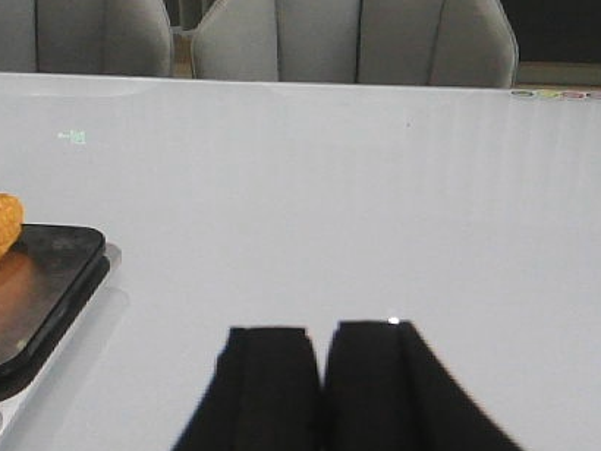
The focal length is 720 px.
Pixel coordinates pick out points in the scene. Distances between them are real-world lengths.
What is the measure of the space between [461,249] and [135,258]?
0.231 m

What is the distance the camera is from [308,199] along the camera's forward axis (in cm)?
59.3

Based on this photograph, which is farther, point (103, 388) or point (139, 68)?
point (139, 68)

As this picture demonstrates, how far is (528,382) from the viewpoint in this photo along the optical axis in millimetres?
397

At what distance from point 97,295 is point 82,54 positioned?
826 mm

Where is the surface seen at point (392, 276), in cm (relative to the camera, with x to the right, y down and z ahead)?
(6.2, 3.4, 49.0)

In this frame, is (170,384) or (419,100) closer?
(170,384)

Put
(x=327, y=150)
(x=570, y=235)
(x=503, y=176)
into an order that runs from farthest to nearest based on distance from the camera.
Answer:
(x=327, y=150) > (x=503, y=176) > (x=570, y=235)

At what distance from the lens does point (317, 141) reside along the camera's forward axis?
70.7 centimetres

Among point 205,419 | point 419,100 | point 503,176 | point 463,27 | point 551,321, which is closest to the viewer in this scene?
point 205,419

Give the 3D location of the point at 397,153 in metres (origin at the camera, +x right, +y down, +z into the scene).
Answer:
(0.092, -0.069, 0.680)

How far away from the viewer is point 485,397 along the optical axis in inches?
15.21

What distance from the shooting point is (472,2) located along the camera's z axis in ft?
3.347

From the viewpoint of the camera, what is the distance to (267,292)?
47.3cm

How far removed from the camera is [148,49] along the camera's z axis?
1.075 metres

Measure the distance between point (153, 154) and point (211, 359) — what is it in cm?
31.5

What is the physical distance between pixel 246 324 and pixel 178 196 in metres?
0.194

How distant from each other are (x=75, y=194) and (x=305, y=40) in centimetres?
62.6

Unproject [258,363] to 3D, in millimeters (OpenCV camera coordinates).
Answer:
(-5, 18, 97)

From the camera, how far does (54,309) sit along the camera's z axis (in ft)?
1.286

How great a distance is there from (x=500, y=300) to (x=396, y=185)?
179 millimetres

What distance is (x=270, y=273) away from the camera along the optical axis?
49.3 cm

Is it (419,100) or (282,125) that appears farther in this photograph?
(419,100)
